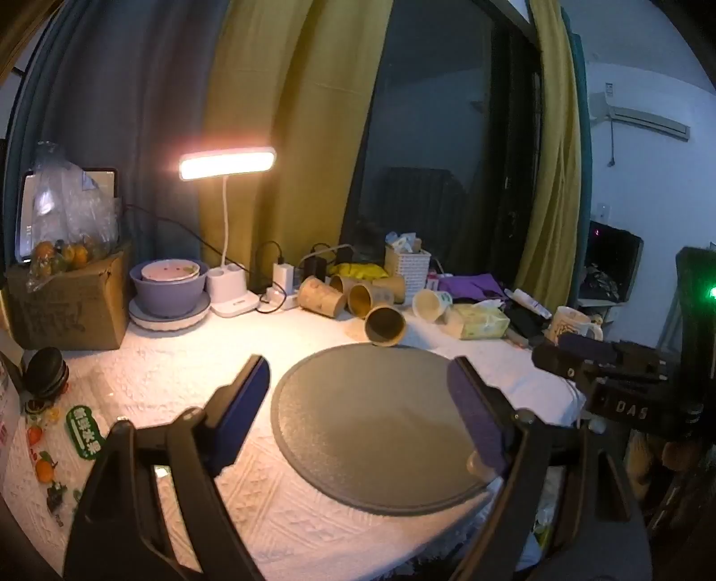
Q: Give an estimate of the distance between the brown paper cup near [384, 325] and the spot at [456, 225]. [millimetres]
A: 862
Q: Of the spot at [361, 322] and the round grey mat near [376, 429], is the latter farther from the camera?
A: No
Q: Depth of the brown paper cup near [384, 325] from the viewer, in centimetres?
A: 48.2
